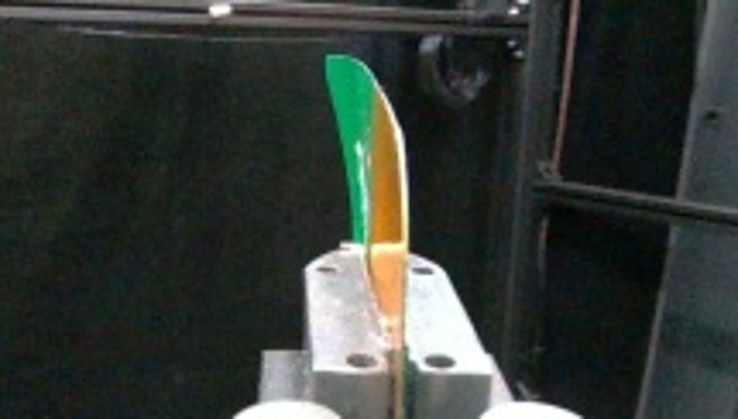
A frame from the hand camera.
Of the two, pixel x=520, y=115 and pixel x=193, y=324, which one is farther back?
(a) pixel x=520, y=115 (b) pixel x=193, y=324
(a)
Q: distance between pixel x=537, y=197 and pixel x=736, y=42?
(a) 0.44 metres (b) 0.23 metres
(a)
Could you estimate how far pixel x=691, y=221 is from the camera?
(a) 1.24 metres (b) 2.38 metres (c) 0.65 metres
(a)
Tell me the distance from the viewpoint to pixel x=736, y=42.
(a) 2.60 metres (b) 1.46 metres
(b)
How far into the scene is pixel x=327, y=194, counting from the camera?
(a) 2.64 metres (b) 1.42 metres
(b)
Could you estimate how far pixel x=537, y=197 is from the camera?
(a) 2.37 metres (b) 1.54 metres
(b)
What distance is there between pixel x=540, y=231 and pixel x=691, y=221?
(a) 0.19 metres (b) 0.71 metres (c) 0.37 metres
(c)
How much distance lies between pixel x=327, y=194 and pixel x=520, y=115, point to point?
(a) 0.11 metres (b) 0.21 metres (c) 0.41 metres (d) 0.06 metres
(c)
